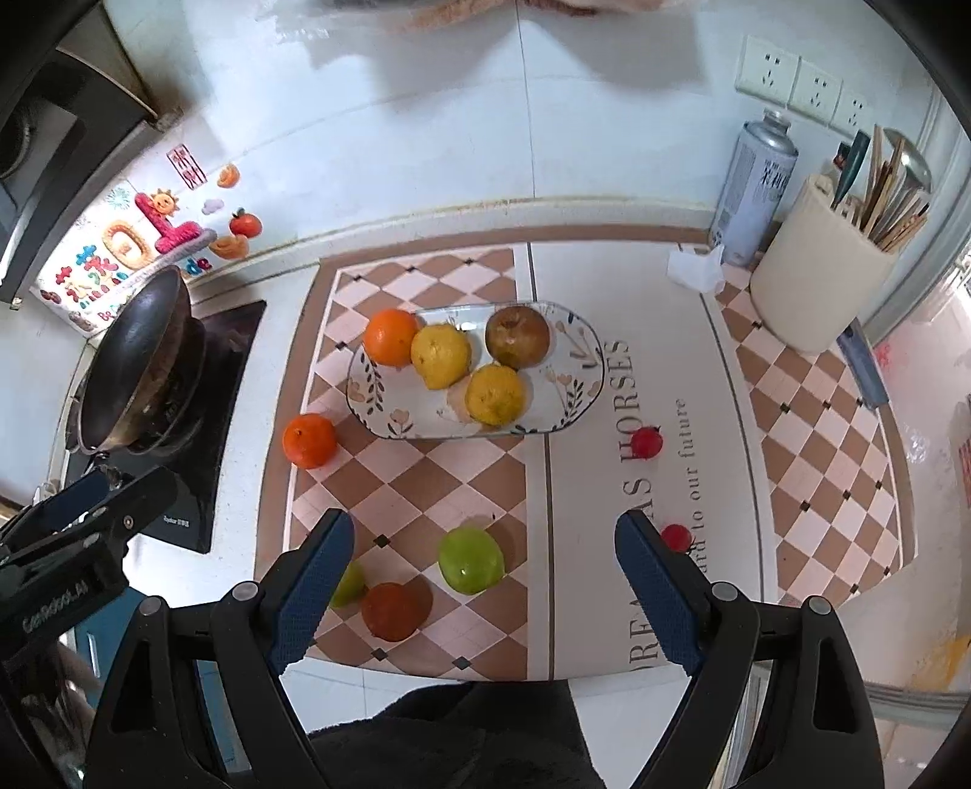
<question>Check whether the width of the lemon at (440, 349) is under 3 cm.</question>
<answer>No</answer>
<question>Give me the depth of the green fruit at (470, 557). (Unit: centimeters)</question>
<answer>Approx. 29.3 cm</answer>
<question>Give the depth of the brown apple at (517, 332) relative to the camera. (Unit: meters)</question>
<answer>Approx. 0.354 m</answer>
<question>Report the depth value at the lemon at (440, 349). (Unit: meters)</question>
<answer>Approx. 0.361 m</answer>
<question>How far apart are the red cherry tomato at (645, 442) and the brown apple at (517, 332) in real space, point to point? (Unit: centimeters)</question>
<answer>Approx. 16.2 cm</answer>
